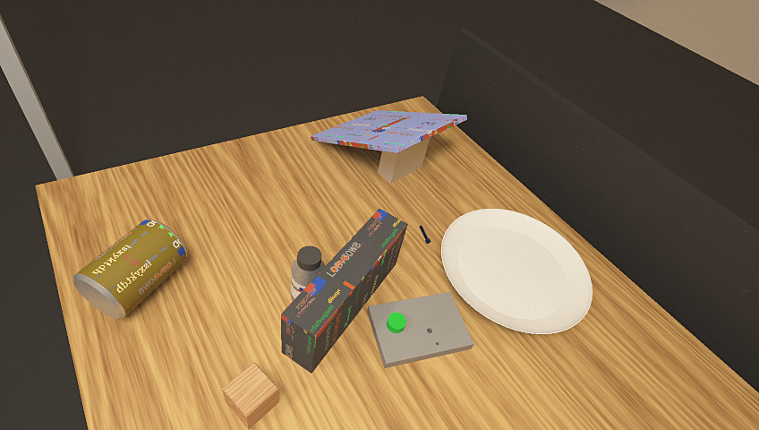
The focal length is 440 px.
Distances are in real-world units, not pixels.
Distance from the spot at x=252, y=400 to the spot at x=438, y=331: 248 mm
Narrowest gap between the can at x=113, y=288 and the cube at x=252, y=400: 156 mm
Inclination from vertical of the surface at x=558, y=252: 70 degrees
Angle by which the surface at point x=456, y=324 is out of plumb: 90 degrees
